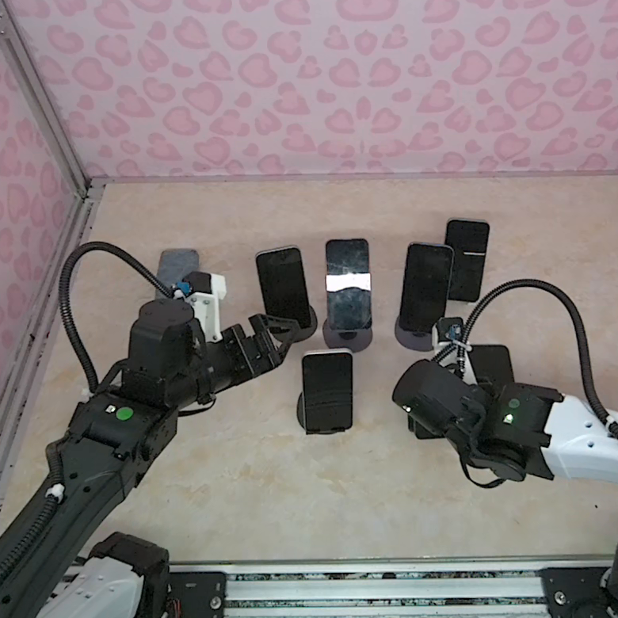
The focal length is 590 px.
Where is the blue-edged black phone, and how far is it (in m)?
(425, 295), 0.916 m
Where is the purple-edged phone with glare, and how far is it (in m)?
(349, 279), 0.942 m
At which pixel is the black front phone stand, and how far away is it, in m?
(310, 430), 0.860 m
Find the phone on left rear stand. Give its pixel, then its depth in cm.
(283, 275), 91.3 cm
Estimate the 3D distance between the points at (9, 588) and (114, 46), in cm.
83.7
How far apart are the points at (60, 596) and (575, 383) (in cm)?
75.3
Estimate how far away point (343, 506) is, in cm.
82.8
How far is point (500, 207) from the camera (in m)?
1.182
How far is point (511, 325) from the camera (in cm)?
101.8
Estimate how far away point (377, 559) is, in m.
0.789
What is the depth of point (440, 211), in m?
1.177
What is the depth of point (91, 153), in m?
1.202
